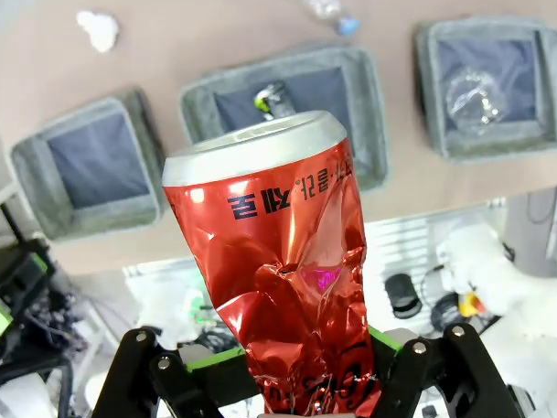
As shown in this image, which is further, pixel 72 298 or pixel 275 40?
pixel 72 298

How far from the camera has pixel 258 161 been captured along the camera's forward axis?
3.17 inches

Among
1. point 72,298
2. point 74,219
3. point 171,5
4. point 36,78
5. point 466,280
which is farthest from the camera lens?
point 72,298

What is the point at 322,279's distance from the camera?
0.321 feet

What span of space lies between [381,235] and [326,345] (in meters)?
0.738

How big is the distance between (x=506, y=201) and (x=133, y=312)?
209.0 cm

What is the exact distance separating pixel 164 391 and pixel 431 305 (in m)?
0.986

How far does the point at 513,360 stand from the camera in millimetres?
435

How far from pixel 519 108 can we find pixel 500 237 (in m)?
0.403

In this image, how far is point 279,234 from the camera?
0.087m

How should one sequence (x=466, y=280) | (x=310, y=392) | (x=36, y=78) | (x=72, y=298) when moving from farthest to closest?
(x=72, y=298)
(x=466, y=280)
(x=36, y=78)
(x=310, y=392)

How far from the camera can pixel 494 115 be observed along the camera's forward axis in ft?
1.612

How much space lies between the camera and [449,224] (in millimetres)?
767

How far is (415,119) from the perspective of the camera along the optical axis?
52.6 centimetres

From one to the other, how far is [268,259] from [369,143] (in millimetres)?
479

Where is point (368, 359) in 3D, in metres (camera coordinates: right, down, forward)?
(0.032, 0.053, 0.109)

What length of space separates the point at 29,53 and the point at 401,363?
737 mm

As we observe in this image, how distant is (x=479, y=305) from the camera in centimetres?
78.5

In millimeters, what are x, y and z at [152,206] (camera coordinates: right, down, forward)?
(-233, -6, 591)

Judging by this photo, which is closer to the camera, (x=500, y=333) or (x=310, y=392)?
(x=310, y=392)

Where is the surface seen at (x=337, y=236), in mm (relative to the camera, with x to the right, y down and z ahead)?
(17, 8, 98)

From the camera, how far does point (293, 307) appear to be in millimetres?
94

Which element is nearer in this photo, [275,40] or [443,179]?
[275,40]
